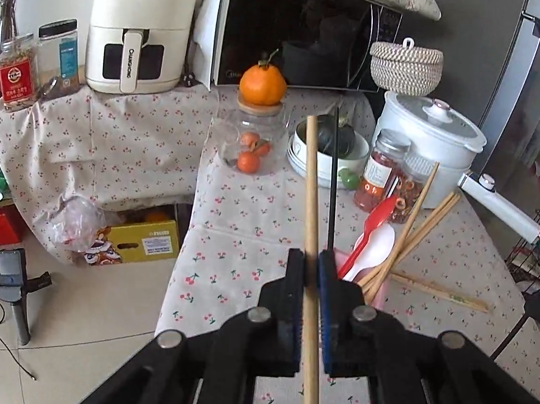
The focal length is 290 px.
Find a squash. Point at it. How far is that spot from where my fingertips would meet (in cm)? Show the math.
Where the fingertips would meet: pixel (309, 261), depth ≈ 13.1 cm
Squash: pixel (261, 84), depth ≈ 45.3 cm
Forward = object depth − fingertip depth = 45.3 − 13.1 = 32.2 cm
Right of the fingertips ≈ -8.0 cm
Down from the fingertips ≈ -20.3 cm
Distance = √(forward² + right² + down²) = √(32.2² + (-8.0)² + (-20.3)²) = 38.9 cm
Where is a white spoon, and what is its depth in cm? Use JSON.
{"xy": [381, 242], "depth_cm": 28.0}
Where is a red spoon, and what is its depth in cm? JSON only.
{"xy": [381, 213], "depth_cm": 27.0}
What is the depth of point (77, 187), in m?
0.468
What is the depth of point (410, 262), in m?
0.446
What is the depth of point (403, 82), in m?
0.551
